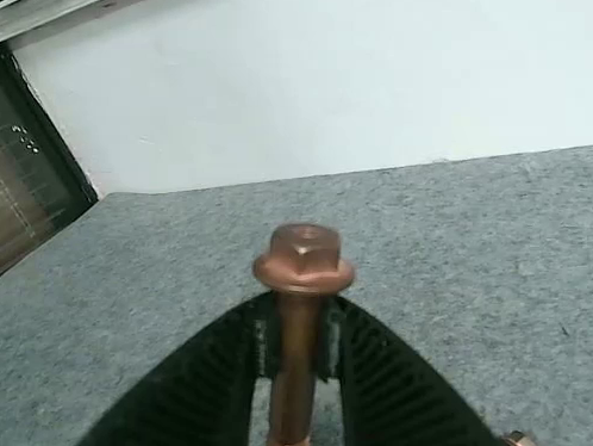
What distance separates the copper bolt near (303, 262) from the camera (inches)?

4.2 in

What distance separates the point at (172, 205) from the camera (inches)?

26.7 in

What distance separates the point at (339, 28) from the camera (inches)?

18.7 in

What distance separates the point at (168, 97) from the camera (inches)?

24.5 in

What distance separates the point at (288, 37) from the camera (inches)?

19.9 in

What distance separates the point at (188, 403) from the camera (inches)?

3.6 in

